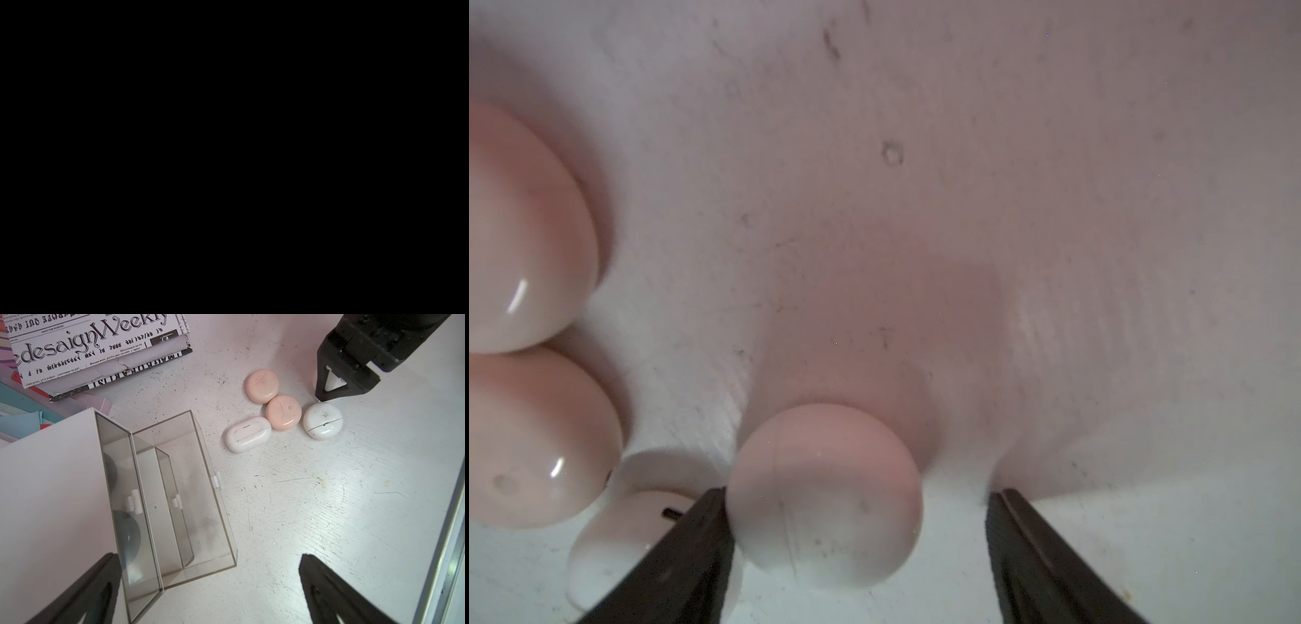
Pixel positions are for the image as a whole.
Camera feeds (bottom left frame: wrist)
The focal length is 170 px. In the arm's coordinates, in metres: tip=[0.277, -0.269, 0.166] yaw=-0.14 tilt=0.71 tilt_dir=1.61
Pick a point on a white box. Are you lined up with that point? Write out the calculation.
White box: at (36, 502)
Going straight down, the gripper lands at: (235, 529)
Gap right in the image: about -0.146 m
Gap up in the image: about 0.033 m
Image right, in the arm's axes = (cos(yaw), sin(yaw)) = (cos(-0.14), sin(-0.14)) = (0.990, -0.140)
Image up, in the arm's axes = (-sin(yaw), cos(yaw)) = (0.140, 0.990)
Move = gap right * image right + gap up * image up = -0.146 * (0.990, -0.140) + 0.033 * (0.140, 0.990) = (-0.140, 0.053) m
Target = tip + move = (0.277, -0.269) + (-0.140, 0.053) = (0.137, -0.216) m
Length of the move = sqrt((-0.140)^2 + 0.053^2) = 0.150 m
Lined up (within 0.02 m)? 0.150 >= 0.02, so no
